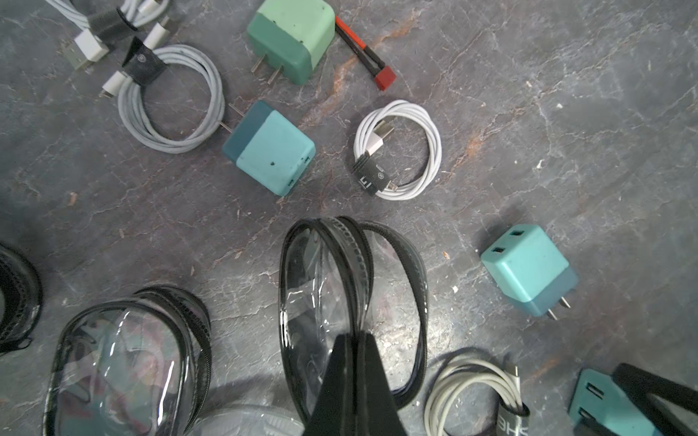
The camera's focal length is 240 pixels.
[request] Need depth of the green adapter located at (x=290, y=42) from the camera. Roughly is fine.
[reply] 15 cm
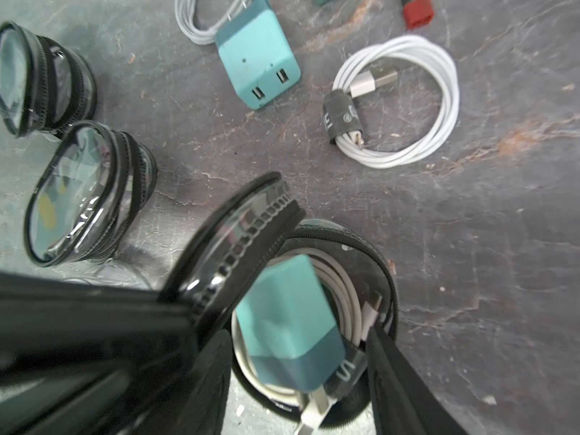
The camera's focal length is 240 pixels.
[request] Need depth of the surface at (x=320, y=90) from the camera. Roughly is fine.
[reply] 15 cm
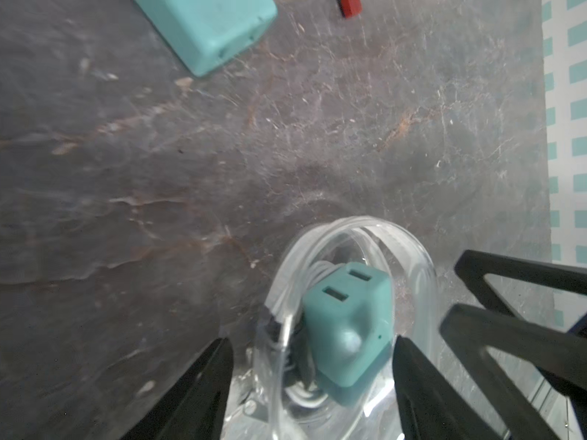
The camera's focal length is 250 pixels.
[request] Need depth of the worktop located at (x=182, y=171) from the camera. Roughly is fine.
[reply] 10 cm
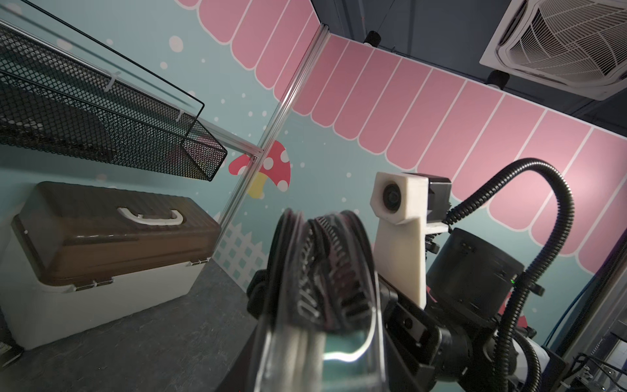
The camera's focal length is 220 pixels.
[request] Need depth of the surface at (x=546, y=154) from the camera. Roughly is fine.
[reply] 57 cm
